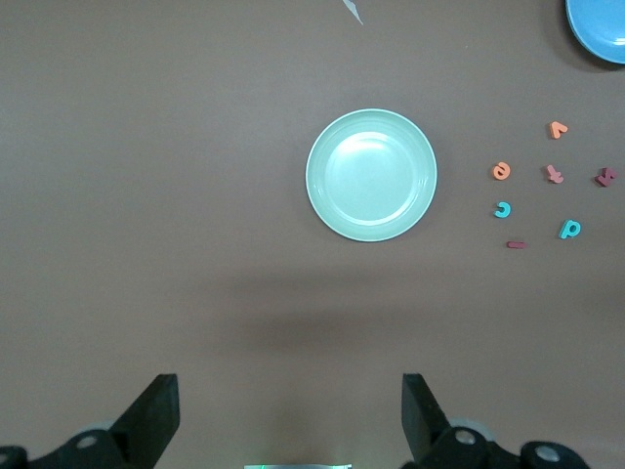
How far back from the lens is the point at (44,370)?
It's 648 mm away.
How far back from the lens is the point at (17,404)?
It's 658 mm away.
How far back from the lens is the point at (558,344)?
It's 633 mm away.
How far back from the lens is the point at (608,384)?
It's 643 mm away.
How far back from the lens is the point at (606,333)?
It's 629 mm away.
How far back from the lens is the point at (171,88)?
It's 574 mm away.
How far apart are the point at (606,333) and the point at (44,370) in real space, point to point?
Roughly 960 mm in a straight line.
